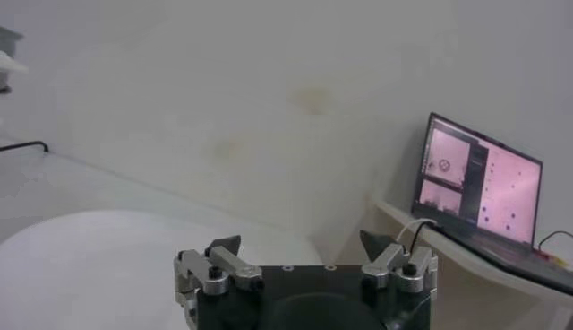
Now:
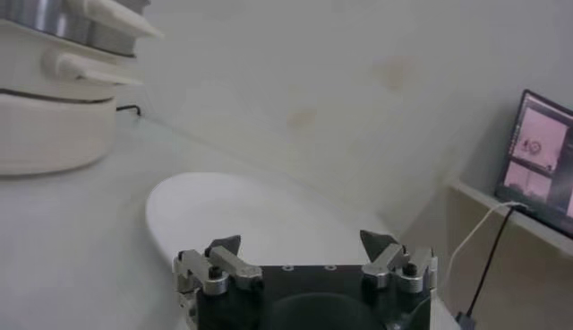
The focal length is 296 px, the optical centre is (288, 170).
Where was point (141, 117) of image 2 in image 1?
[49, 154]
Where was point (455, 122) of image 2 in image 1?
[373, 145]
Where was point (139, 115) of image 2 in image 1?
[46, 151]
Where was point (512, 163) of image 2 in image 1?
[425, 181]
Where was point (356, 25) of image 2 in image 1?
[271, 57]
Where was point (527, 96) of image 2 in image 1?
[434, 118]
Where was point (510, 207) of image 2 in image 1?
[420, 224]
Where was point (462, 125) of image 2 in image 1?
[380, 148]
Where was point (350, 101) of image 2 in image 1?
[271, 129]
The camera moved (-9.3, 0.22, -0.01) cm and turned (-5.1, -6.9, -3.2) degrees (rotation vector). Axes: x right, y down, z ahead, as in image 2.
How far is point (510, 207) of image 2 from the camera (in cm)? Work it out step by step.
Same point in image 1: (420, 224)
Lens distortion: small
Without the rotation = (420, 224) rotated by (5.1, 6.9, 3.2) degrees = (460, 208)
Disparity in x = 460 - 510 = -50 px
Pixels from centre = 460 - 288 = 172 px
Depth = (focal length * move right - pixels from centre * move ahead) / disparity = (296 * (-9.3) - 172 * (-0.01)) / (-50) = (-2752.8 - (-1.72)) / (-50) = -2751.08 / (-50) = 55.0 cm
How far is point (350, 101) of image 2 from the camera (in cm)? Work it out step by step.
Same point in image 1: (271, 129)
Lens distortion: small
Without the rotation = (271, 129) rotated by (5.1, 6.9, 3.2) degrees = (310, 102)
Disparity in x = 310 - 350 = -40 px
Pixels from centre = 310 - 288 = 22 px
Depth = (focal length * move right - pixels from centre * move ahead) / disparity = (296 * (-9.3) - 22 * (-0.01)) / (-40) = (-2752.8 - (-0.22)) / (-40) = -2752.58 / (-40) = 68.8 cm
